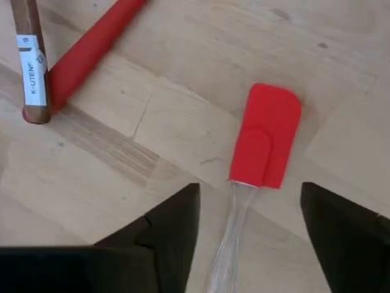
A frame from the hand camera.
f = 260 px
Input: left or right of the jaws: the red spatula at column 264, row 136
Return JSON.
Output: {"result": "right"}
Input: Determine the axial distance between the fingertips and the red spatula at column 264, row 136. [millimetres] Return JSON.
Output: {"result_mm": 49}
